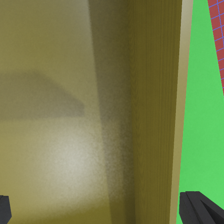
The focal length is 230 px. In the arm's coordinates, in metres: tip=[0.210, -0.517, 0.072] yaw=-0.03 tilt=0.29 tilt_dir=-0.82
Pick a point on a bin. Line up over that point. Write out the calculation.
Bin: at (80, 108)
Where the gripper would land: (79, 100)
Gap right in the image ≈ 0.000 m
Gap up in the image ≈ -0.006 m
Image right, in the arm's axes = (cos(yaw), sin(yaw)) = (cos(-0.03), sin(-0.03)) = (1.000, -0.030)
Image up, in the arm's axes = (-sin(yaw), cos(yaw)) = (0.030, 1.000)
Move = gap right * image right + gap up * image up = 0.000 * (1.000, -0.030) + (-0.006) * (0.030, 1.000) = (0.000, -0.006) m
Target = tip + move = (0.210, -0.517) + (0.000, -0.006) = (0.210, -0.523) m
Distance to move = sqrt(0.000^2 + (-0.006)^2) = 0.006 m
Already lined up (within 0.02 m)? 0.006 < 0.02, so yes
